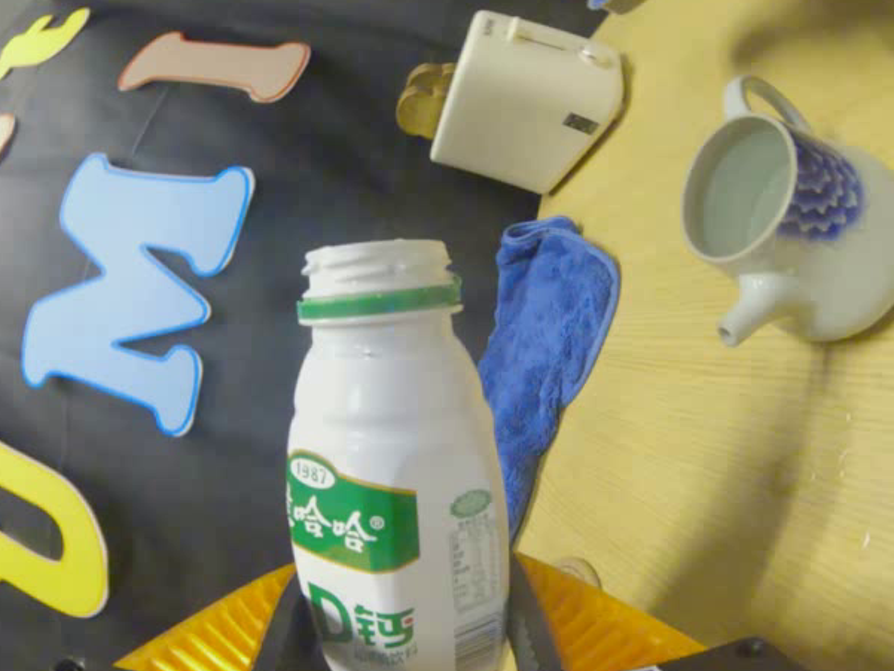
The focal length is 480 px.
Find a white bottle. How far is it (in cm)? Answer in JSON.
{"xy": [394, 497], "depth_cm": 9.6}
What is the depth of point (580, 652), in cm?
8.3
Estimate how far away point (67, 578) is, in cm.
51.7
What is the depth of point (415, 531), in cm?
9.8
